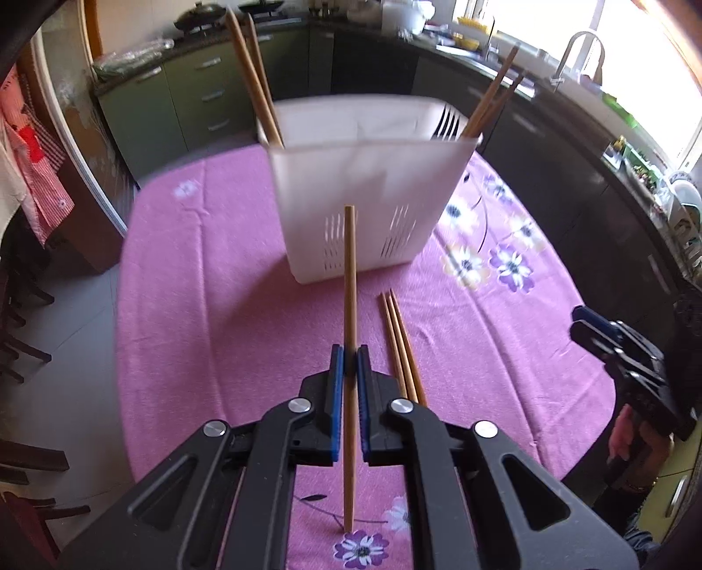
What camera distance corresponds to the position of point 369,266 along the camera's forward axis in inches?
10.46

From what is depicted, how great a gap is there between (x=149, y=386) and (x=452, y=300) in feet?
1.05

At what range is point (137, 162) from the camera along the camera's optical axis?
3.726ft

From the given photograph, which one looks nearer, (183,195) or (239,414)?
(239,414)

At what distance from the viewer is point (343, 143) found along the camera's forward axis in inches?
5.04

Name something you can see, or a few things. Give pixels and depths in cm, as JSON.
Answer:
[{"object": "white holder", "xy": [364, 210], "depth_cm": 18.5}]

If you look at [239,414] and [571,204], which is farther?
[571,204]

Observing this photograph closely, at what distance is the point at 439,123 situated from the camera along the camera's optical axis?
0.18m

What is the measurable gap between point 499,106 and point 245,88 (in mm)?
1676

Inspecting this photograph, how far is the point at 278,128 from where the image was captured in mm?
155

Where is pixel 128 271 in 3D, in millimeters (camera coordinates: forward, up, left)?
(252, 20, 271)

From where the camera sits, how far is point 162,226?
0.939 feet

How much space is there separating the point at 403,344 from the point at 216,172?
1.127 ft

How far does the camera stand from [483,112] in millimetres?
135

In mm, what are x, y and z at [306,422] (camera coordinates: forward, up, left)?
(75, -41, 13)

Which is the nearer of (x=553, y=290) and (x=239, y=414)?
(x=239, y=414)

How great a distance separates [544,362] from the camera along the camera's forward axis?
240 mm

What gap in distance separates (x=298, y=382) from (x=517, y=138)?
897 millimetres
